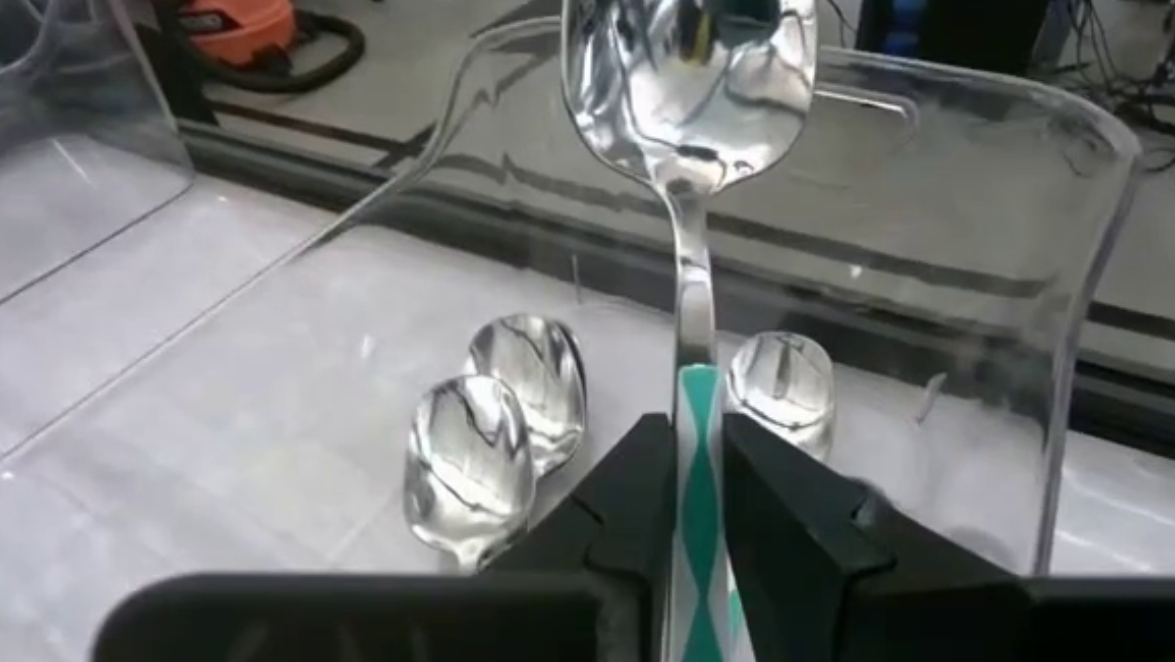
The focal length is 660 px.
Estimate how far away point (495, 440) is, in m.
0.191
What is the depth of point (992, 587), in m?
0.039
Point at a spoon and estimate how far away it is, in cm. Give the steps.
Position in the image: (469, 473)
Endpoints: (406, 474), (534, 474)
Apparent span = 534 − 406 = 128 px
True span ≈ 3.6 cm
Distance = focal length × true span / apparent span = 660 × 3.6 / 128 = 18.6 cm
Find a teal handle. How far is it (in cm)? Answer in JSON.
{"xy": [699, 422], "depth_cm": 9.9}
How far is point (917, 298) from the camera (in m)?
0.232
